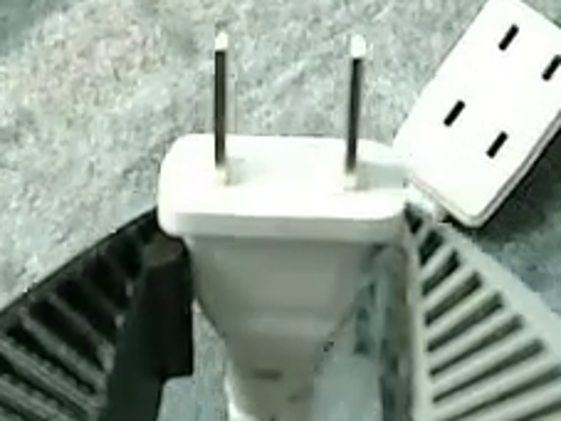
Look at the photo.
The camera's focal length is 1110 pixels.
If the image is rotated 180 degrees, which side of the white two-prong plug does the white outlet socket block @ 497,107 end up on: left or right?
Answer: left
Suppose the white two-prong plug stays put and the white outlet socket block @ 497,107 is blown toward it. Would the white outlet socket block @ 497,107 drift to the right in the photo?
Answer: no
Is `depth(the white outlet socket block @ 497,107) - depth(the white two-prong plug)` negative or positive?
Answer: positive
If two balls were rolled at equal speed straight from the camera, one to the white two-prong plug and one to the white outlet socket block @ 497,107, which object would be hit first, the white outlet socket block @ 497,107 or the white two-prong plug?
Answer: the white two-prong plug
